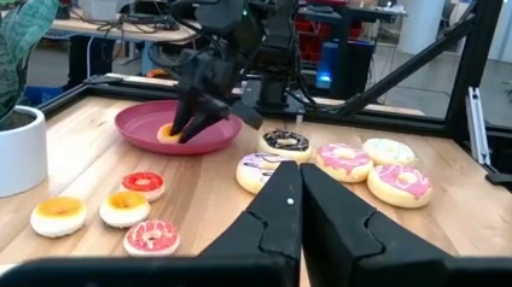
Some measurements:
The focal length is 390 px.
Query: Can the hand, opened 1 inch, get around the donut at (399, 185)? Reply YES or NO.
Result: NO
